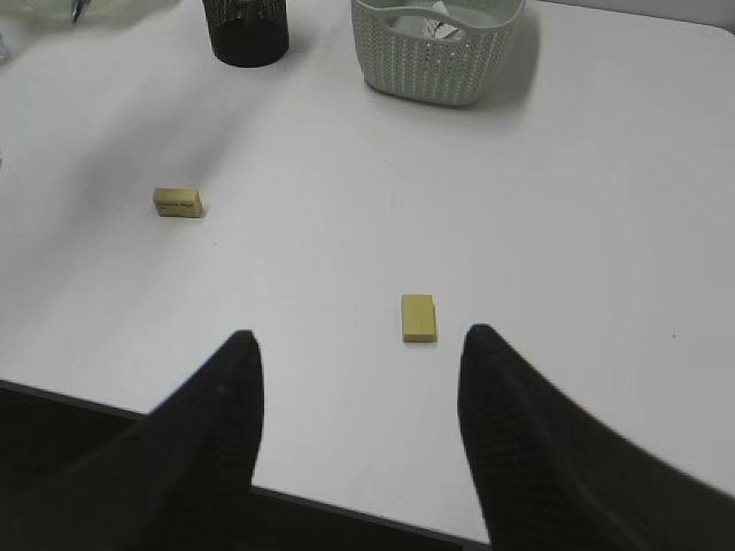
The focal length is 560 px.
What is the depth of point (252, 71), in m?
0.553
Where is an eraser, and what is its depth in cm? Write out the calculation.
Location: (419, 318)
Edges: (419, 295), (419, 341)
Apparent span = 341 - 295 = 46 px
Physical span ~ 3.2 cm
Distance from the camera = focal length * physical span / apparent span = 560 * 3.2 / 46 = 39.0 cm
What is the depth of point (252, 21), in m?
0.527
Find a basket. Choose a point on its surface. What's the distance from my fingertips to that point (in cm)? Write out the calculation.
Where the fingertips would meet: at (364, 372), depth ~ 12.1 cm
Basket: at (409, 63), depth ~ 49.4 cm
Ahead = object depth - fingertip depth = 49.4 - 12.1 = 37.3 cm
Right of the fingertips ~ 3.6 cm
Down from the fingertips ~ -19.2 cm
Total distance = sqrt(ahead**2 + right**2 + down**2) = sqrt(37.3**2 + 3.6**2 + (-19.2)**2) = 42.1 cm
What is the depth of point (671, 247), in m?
0.433
